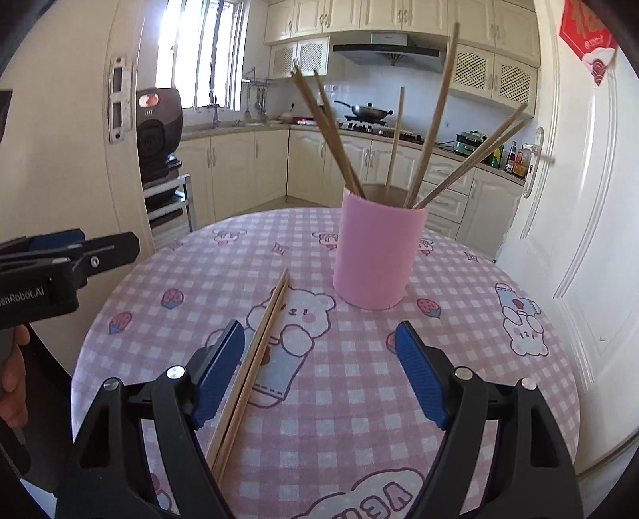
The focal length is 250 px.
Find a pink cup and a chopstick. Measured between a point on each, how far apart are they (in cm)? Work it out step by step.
Pink cup: at (380, 236), depth: about 19.8 cm
Chopstick: at (218, 451), depth: about 11.1 cm
Offset in the image plane: about 18.0 cm
Depth offset = 19.8 - 11.1 = 8.7 cm
Straight-line distance = sqrt(offset in the image plane^2 + depth offset^2) = sqrt(18.0^2 + 8.7^2) = 20.0 cm
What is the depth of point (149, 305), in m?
0.210
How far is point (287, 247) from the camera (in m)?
0.329
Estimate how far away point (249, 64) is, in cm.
184.6
